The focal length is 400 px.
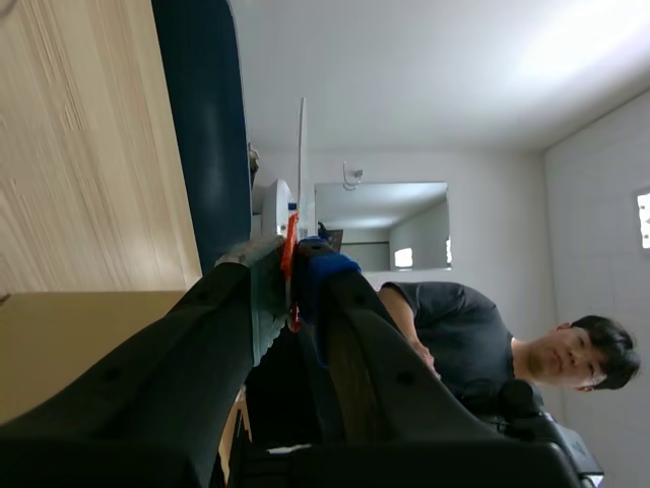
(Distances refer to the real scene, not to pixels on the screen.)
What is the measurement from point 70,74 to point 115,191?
3.96 inches

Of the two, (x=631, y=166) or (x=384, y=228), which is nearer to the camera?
(x=631, y=166)

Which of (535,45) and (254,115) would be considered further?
(254,115)

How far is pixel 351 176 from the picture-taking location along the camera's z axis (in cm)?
282.9

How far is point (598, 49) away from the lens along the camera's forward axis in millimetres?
1683

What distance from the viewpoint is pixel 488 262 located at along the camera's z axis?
2.777 m

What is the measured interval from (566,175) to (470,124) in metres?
0.784

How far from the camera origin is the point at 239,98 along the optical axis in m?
0.586

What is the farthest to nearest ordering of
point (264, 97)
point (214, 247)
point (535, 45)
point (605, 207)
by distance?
point (605, 207)
point (264, 97)
point (535, 45)
point (214, 247)

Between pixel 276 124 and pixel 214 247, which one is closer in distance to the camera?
pixel 214 247

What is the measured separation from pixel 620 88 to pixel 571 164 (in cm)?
62.2

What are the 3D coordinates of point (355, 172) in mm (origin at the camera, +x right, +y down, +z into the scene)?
(177, -491, 2835)

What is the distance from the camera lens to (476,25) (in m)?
1.530

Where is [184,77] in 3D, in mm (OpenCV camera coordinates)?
(-190, -212, 512)

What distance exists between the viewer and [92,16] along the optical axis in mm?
313

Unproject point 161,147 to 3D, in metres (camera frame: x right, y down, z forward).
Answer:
(-0.197, -0.109, 0.460)

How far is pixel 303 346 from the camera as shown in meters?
1.005

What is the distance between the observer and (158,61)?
0.449 m

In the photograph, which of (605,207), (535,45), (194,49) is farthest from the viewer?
(605,207)

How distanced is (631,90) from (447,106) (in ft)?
3.025

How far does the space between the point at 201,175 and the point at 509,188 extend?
269.0cm

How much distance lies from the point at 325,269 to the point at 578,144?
2.931 metres

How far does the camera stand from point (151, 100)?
43.0 cm
